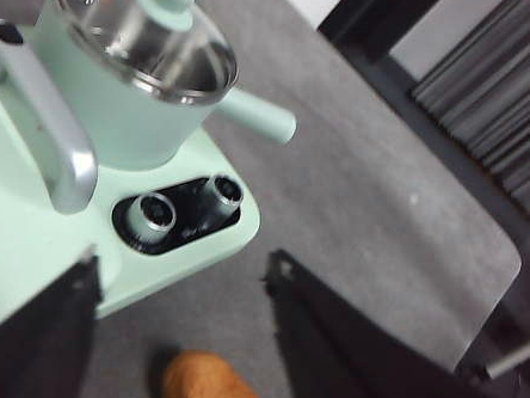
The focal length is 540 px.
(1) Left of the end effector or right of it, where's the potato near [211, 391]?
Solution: Right
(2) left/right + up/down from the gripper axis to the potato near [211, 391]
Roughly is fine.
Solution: Right 2 cm / down 21 cm
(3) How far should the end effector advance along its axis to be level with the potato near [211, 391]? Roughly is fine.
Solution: 17 cm
